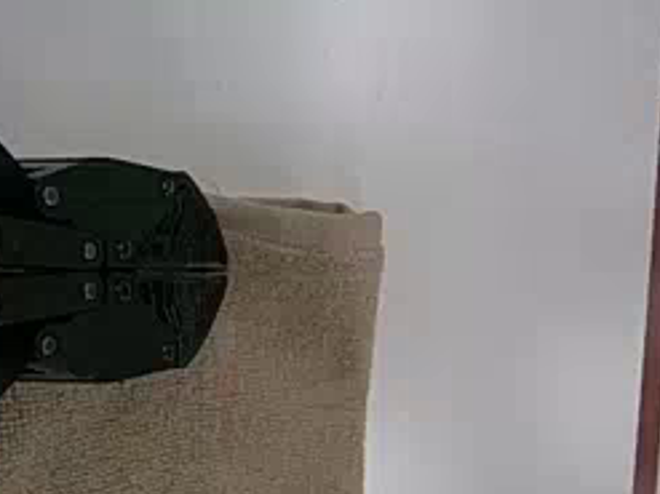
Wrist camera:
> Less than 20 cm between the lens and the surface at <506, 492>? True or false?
False.
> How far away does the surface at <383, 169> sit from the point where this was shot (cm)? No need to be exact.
29
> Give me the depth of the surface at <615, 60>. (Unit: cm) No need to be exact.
43
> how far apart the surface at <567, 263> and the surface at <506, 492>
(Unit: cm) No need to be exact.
17
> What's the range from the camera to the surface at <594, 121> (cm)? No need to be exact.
41
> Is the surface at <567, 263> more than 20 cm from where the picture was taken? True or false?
True.
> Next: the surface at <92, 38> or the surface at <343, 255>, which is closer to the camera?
surface at <92, 38>
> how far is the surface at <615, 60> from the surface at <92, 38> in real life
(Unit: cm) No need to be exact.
38
